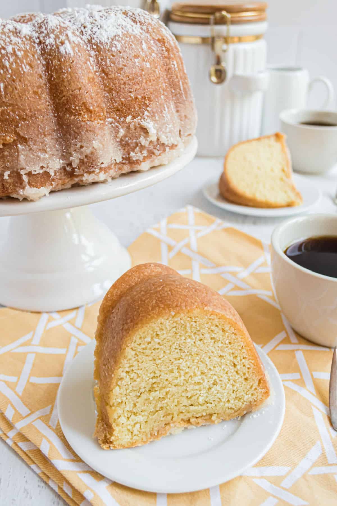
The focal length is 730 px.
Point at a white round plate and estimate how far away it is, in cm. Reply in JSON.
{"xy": [173, 450], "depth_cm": 48.6}
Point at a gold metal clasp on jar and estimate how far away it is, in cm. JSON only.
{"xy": [218, 47], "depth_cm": 90.9}
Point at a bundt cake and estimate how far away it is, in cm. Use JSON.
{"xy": [170, 359], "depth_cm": 48.9}
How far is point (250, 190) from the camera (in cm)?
80.8
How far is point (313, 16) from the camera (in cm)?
108.7
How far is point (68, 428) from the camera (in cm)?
49.0
